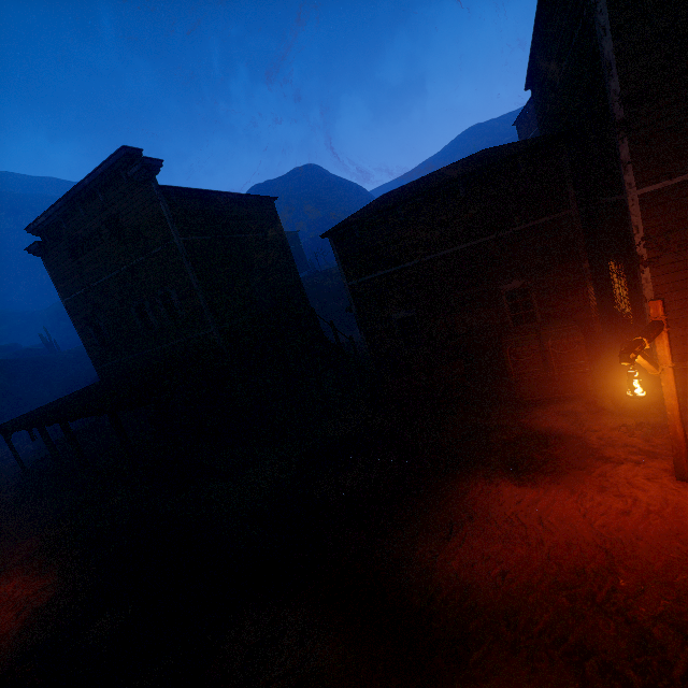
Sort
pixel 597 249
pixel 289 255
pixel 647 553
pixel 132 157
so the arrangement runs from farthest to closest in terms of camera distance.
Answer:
pixel 289 255 > pixel 132 157 > pixel 597 249 > pixel 647 553

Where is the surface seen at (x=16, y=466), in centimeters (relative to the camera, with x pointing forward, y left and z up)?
(2547, 2424, -903)

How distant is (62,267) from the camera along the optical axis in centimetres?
1803

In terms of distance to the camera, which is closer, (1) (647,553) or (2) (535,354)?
(1) (647,553)

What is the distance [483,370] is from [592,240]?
5.62 meters

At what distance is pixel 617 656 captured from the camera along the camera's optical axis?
4188 millimetres

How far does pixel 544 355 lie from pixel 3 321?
102 metres

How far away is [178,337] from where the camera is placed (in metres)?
16.1

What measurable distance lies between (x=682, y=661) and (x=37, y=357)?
68.0m

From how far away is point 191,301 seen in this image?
15.1 meters

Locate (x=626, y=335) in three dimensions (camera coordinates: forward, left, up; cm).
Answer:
(1023, -839, 24)

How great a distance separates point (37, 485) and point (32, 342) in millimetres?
75223

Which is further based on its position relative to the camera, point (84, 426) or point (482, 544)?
point (84, 426)

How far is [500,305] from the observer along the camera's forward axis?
11.9 metres

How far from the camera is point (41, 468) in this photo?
60.4 feet

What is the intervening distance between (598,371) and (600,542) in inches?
254

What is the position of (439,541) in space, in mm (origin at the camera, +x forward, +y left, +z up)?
(6676, -1846, -3828)

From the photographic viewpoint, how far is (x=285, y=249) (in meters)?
21.0

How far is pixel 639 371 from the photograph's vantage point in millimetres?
9852

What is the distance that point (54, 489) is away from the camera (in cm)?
1703

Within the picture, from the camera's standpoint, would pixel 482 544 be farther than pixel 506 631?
Yes

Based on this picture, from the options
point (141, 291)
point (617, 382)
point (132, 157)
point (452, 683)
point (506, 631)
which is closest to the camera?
point (452, 683)

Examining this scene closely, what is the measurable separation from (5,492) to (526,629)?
87.7ft
